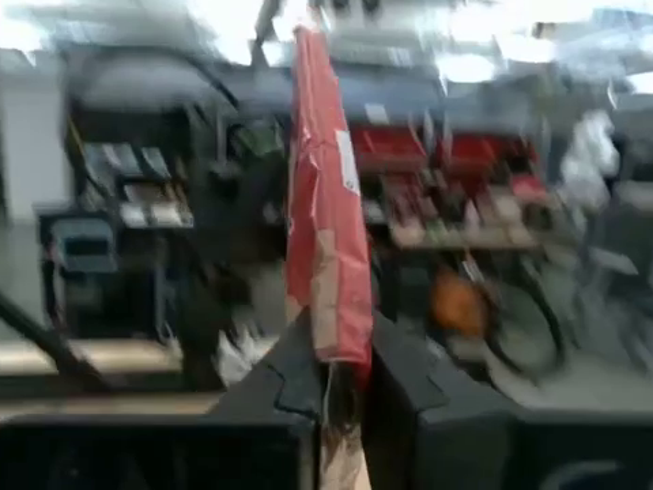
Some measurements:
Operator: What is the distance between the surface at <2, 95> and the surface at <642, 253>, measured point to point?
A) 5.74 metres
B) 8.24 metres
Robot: A) 5.74 metres
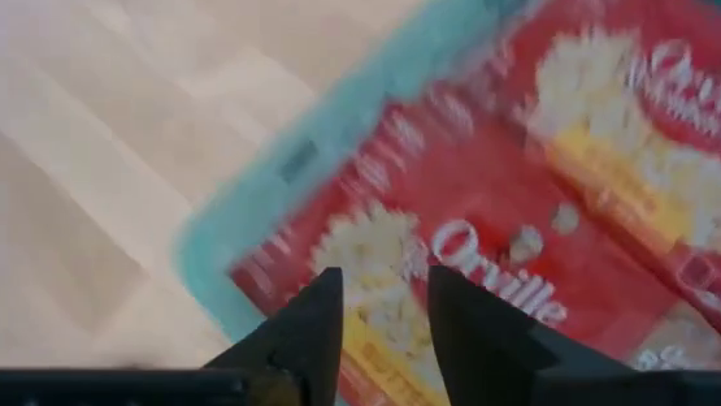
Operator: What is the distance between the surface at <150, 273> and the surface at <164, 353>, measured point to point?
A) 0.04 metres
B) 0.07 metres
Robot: A) 0.04 metres
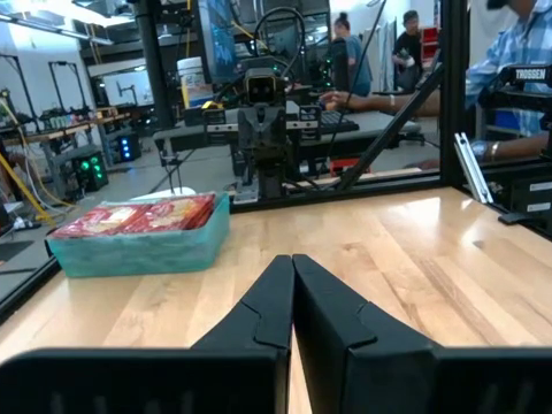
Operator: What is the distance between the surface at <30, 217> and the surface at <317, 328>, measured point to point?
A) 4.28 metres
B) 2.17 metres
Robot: A) 4.28 metres
